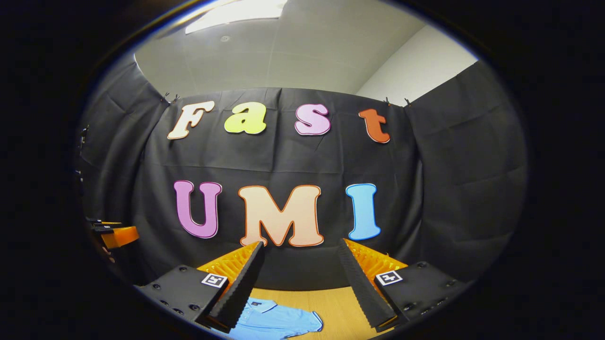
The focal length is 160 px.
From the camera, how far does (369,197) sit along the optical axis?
68.6 centimetres

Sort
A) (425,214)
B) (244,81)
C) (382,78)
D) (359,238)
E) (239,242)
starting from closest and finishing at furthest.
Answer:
(239,242)
(359,238)
(425,214)
(382,78)
(244,81)

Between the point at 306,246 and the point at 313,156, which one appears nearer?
the point at 306,246

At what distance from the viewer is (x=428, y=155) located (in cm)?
78.5

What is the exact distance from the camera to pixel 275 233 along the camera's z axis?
57.4 cm

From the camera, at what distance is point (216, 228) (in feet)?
1.738

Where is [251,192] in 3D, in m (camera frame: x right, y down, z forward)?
(-0.219, 0.091, 0.613)

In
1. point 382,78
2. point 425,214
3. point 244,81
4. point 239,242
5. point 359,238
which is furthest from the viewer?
point 244,81

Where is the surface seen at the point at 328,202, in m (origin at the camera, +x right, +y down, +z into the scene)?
(0.117, 0.147, 0.661)

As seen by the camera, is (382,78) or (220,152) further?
(382,78)

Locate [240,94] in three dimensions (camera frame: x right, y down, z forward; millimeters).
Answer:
(-390, -567, 773)

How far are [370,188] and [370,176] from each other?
7.9 cm

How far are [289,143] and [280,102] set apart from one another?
0.357 meters

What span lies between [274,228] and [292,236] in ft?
0.271

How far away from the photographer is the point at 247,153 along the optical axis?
69.0cm

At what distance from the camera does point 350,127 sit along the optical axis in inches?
34.23

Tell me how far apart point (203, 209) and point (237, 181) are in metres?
0.224

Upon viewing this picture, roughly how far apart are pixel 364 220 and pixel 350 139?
1.681 ft

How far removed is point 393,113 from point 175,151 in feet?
5.099

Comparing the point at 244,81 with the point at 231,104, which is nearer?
the point at 231,104

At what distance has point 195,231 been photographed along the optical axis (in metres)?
0.510

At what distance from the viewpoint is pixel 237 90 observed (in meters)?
0.776

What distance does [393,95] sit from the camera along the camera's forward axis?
1.868 meters
